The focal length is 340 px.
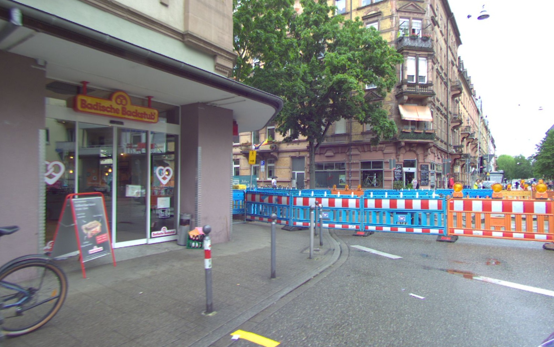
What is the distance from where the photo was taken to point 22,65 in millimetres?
4607

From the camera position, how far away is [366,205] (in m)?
9.73

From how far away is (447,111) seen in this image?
35.9 m

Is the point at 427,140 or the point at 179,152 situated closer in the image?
the point at 179,152

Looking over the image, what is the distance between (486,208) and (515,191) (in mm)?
15378

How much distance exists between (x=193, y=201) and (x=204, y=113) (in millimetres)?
1828

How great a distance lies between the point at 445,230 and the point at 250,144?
28.1 meters

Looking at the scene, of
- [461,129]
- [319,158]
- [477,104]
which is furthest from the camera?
[477,104]

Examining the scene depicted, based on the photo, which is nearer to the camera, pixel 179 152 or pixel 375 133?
pixel 179 152

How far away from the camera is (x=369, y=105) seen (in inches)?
940

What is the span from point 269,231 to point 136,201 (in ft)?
17.6

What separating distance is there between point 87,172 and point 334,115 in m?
16.2

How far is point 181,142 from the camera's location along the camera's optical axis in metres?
7.52

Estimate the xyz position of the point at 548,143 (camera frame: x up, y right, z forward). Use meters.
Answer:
(6.08, 57.85, 73.78)

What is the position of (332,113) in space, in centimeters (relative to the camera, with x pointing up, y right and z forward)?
(416, 404, 2503)

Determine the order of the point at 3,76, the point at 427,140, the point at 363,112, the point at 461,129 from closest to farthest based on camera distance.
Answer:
1. the point at 3,76
2. the point at 363,112
3. the point at 427,140
4. the point at 461,129

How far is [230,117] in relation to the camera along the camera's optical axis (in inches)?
316

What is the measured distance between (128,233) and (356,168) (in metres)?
23.2

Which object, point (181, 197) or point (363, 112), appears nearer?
point (181, 197)

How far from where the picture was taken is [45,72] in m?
5.35

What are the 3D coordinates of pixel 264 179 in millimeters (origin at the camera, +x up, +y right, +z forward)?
(-610, -1256, 34414)

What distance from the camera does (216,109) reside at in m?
7.61

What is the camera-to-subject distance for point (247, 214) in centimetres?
1186
